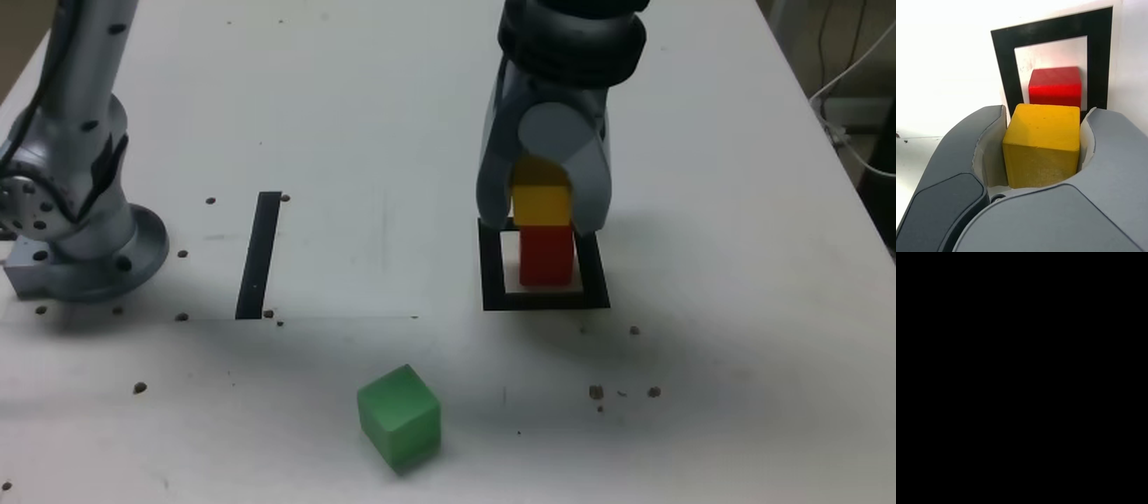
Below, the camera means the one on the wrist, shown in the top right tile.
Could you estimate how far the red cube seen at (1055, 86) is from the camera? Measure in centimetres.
around 15.7 cm

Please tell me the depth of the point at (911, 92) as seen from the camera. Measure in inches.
around 8.8 in

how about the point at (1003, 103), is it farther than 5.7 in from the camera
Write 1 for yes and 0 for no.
1

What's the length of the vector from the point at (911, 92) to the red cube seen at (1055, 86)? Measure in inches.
around 6.5 in

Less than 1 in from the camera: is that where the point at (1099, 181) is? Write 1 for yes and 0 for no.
0

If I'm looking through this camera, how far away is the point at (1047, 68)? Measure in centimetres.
around 18.8 cm

